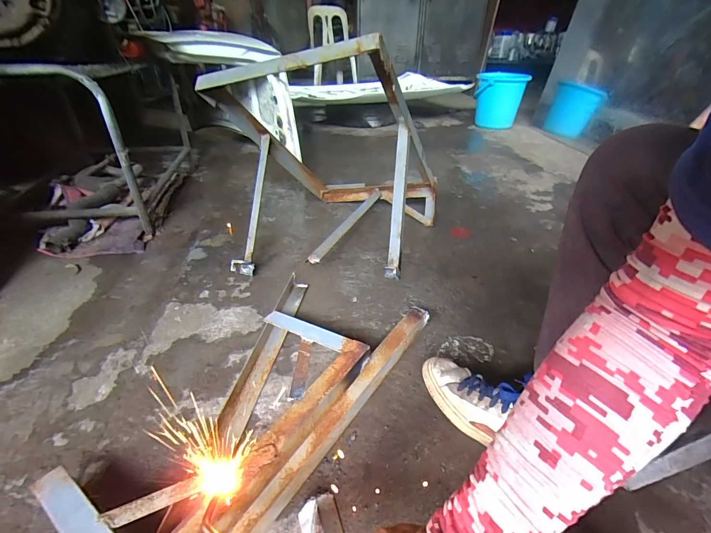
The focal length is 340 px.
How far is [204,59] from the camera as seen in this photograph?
1.435 metres

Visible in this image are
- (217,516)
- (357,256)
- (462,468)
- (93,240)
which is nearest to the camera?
(217,516)

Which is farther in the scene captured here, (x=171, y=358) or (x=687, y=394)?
(x=171, y=358)

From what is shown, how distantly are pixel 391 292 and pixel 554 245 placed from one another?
0.592m

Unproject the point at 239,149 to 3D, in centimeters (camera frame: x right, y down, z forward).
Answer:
(-74.2, -74.8, 219.5)

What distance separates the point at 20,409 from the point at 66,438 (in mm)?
138

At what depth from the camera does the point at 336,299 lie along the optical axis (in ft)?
2.944

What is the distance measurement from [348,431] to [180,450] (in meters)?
0.257

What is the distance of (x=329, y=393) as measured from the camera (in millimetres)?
566

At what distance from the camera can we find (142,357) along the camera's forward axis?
74.0 cm

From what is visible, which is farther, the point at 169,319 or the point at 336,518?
the point at 169,319

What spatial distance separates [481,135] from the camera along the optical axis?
219.9cm

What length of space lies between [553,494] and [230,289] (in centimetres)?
85.8

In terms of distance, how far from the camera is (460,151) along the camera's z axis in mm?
2014

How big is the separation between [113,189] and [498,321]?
1378 mm

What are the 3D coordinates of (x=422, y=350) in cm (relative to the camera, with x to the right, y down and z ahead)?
(14.2, 18.0, 73.6)

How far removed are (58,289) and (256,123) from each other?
71.1 cm

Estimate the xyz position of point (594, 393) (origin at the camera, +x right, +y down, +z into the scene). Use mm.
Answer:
(155, 83, 223)

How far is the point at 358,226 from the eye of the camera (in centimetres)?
120.5

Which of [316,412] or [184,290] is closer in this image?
[316,412]

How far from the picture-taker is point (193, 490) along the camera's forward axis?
437mm

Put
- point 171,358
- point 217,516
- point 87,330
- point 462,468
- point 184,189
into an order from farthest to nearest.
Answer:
point 184,189
point 87,330
point 171,358
point 462,468
point 217,516

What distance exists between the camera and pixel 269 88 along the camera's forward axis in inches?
61.61
